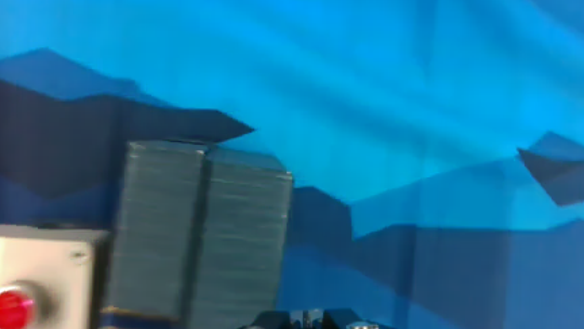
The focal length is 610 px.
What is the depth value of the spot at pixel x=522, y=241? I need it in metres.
Approximately 0.405 metres.

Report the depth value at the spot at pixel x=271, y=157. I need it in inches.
Estimated at 15.4 inches.

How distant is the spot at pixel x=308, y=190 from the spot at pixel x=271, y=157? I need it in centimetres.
About 3.5 centimetres apart.

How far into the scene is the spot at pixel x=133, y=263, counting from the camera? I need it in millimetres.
Somewhere near 260 millimetres.

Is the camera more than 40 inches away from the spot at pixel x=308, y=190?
No.

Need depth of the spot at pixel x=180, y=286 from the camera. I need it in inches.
I'd say 10.4 inches.

